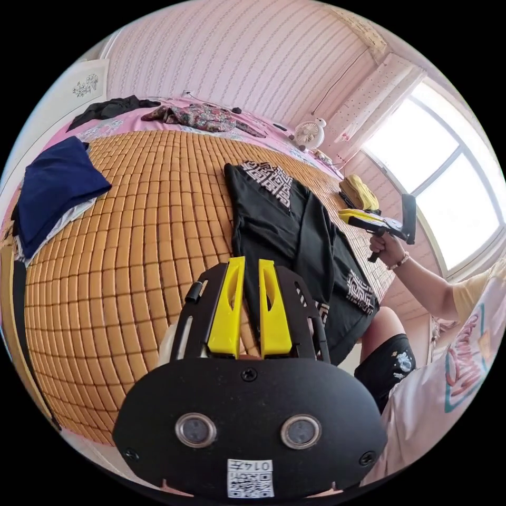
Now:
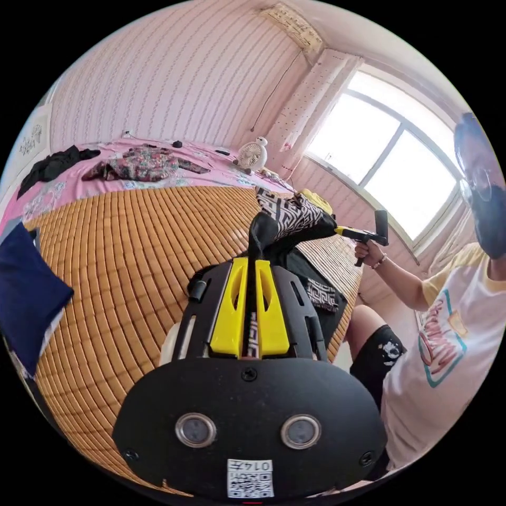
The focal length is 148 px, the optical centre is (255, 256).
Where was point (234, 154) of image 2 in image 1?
[291, 131]
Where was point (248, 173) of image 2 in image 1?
[302, 150]
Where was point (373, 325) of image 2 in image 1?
[391, 331]
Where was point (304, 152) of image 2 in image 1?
[362, 146]
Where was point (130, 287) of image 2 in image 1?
[167, 196]
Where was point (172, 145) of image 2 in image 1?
[231, 110]
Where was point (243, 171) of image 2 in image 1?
[297, 147]
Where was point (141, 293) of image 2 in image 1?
[176, 202]
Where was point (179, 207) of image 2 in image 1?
[231, 154]
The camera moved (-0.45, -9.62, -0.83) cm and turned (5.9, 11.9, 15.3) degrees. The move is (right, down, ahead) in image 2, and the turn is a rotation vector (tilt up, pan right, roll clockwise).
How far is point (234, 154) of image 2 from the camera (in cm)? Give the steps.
Same point in image 1: (291, 131)
Lens distortion: too large to triangulate
Depth: about 130.9 cm
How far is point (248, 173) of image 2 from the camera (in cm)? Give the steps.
Same point in image 1: (302, 150)
Lens distortion: too large to triangulate
Depth: about 98.8 cm
